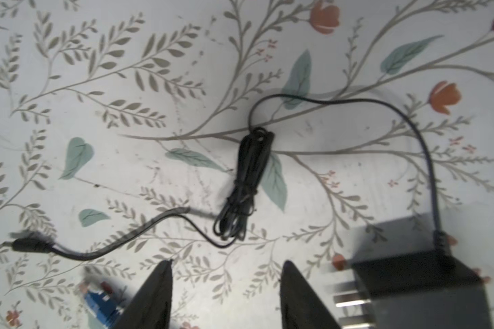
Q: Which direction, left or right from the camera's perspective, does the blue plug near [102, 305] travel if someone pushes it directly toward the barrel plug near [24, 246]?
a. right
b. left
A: b
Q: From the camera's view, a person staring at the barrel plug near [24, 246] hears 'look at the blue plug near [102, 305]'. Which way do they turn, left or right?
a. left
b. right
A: b
